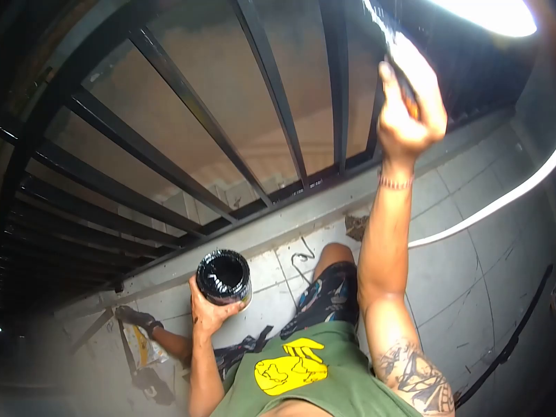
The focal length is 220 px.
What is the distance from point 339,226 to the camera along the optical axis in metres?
0.79

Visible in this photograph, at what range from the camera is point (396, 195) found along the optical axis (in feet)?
0.72

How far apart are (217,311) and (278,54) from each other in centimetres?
122.8

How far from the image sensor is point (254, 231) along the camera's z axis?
27.96 inches

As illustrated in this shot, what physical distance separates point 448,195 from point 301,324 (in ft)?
2.63

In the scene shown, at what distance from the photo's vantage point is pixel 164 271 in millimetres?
739

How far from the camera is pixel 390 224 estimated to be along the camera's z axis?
0.24 meters

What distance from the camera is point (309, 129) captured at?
128.2 centimetres

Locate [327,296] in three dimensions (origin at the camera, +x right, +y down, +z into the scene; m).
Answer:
(0.137, 0.236, 0.536)

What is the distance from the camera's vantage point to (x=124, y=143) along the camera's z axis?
222 mm

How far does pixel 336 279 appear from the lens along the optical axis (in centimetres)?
55.8

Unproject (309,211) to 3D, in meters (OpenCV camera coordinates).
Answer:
(0.103, 0.008, 0.694)

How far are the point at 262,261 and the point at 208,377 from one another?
20.74 inches

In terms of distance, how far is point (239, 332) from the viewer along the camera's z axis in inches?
28.77

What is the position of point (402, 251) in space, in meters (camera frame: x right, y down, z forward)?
(0.169, 0.056, 0.250)

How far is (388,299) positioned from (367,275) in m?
0.05
